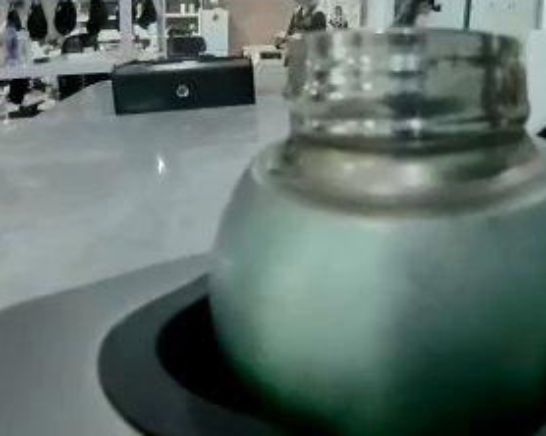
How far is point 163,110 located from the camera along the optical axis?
1.712 feet

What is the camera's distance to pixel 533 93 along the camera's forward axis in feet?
5.47

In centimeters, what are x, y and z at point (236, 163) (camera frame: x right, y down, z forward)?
(-3.8, -5.4, 32.2)

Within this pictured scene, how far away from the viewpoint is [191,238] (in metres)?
0.23

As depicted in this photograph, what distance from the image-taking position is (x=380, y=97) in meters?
0.06

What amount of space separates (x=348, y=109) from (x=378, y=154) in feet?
0.04

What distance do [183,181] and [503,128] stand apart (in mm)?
288

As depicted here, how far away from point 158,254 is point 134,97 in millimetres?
392

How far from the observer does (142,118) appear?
497 millimetres

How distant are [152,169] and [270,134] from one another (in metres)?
0.15

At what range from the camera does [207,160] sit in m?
0.34

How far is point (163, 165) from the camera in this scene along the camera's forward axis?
337mm

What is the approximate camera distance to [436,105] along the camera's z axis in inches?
1.99

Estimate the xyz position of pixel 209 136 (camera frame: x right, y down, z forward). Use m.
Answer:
(-0.087, -0.101, 0.404)

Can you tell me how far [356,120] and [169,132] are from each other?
16.34 inches

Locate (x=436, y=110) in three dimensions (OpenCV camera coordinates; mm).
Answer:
(32, -20, 51)

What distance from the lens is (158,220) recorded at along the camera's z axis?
252mm
